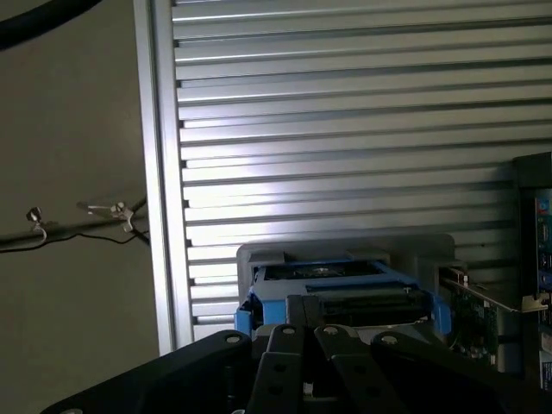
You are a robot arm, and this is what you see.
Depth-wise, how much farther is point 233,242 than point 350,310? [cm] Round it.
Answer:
15
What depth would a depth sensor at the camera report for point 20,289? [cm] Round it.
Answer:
123
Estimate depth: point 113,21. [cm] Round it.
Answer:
119
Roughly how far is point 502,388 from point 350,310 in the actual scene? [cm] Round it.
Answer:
11
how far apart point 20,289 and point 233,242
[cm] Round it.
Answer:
128
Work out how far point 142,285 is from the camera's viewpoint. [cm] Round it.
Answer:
121
